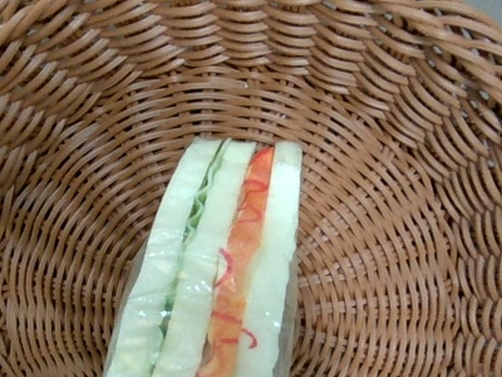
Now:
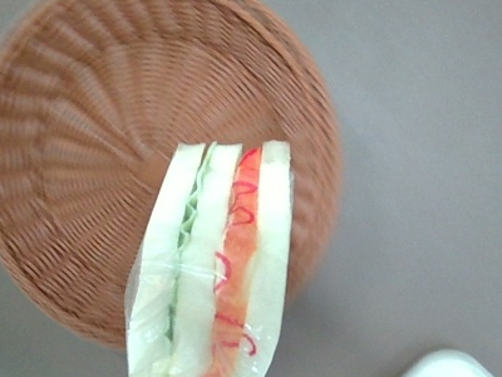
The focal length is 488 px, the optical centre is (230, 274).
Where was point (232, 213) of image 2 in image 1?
moved
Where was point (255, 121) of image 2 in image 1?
[418, 288]
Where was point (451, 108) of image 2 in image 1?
out of view
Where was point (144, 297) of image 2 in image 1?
moved
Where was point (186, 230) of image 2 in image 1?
moved
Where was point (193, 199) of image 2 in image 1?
moved
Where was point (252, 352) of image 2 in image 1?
moved
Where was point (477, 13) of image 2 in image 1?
out of view
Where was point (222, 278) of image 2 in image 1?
moved
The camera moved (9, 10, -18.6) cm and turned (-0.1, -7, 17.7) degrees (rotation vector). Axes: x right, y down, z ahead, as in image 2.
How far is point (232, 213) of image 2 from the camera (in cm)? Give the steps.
In image 1: it moved, so can't triangulate
Depth by eye ≈ 15.7 cm
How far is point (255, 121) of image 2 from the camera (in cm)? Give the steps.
In image 1: (418, 288)
Lens distortion: small
Without the rotation = (418, 288) rotated by (0.1, 7, -17.7) degrees = (484, 217)
Shift in x = 484 − 255 = 229 px
Pixels from centre = 484 − 230 = 254 px
Depth = (focal length × move right − pixels from centre × move ahead) ÷ shift = (488 × 9 − 254 × (-18.6)) ÷ 229 = (4392 − (-4724.4)) ÷ 229 = 9116.4 ÷ 229 = 39.8 cm
